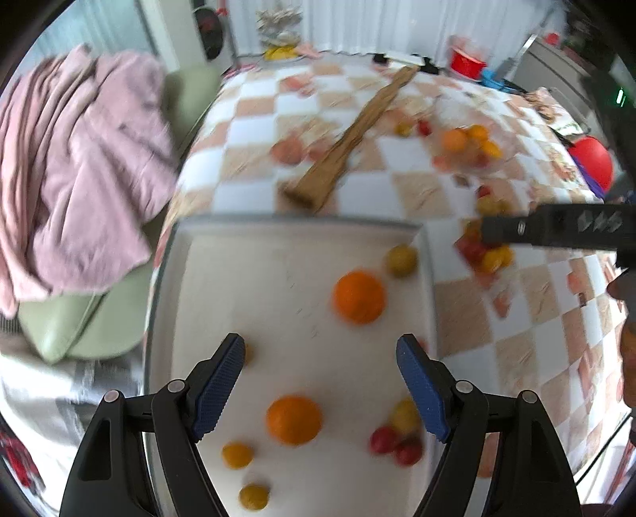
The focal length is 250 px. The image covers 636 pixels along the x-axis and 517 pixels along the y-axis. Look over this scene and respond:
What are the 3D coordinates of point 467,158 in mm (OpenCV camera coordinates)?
(173, -134, 228)

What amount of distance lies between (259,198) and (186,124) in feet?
1.759

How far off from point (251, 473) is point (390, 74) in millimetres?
615

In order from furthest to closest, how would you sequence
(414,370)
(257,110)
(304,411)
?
(257,110) → (304,411) → (414,370)

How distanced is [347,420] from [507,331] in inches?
6.75

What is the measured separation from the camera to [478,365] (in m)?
0.174

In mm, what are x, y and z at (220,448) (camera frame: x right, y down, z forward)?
(-78, 137, 143)

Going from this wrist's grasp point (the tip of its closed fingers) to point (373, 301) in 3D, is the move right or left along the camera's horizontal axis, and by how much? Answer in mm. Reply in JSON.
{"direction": "right", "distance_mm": 37}

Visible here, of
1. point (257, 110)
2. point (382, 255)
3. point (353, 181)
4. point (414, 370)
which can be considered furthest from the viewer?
point (257, 110)

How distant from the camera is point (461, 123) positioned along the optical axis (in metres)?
0.270

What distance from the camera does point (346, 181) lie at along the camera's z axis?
245mm

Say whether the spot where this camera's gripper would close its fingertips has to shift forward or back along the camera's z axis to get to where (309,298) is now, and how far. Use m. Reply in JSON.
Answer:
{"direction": "forward", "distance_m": 0.060}

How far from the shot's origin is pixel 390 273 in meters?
0.199

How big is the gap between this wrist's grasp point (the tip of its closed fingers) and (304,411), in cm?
5.5

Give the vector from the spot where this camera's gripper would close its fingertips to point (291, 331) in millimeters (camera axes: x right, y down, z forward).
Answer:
(-21, 10, 50)

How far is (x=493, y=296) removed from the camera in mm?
197

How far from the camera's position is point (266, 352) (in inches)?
6.84

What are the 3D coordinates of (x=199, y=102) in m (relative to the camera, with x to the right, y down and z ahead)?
(-0.355, -0.496, 0.529)

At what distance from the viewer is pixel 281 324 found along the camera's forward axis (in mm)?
182

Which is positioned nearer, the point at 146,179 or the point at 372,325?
the point at 372,325

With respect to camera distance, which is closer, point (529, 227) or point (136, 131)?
point (529, 227)

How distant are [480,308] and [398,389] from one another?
0.110m

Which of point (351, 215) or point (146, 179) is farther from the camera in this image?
point (146, 179)

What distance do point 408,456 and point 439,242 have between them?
19.1 centimetres

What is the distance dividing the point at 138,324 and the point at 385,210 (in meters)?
0.695

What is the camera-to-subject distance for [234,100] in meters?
0.310

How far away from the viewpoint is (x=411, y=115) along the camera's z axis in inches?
11.72
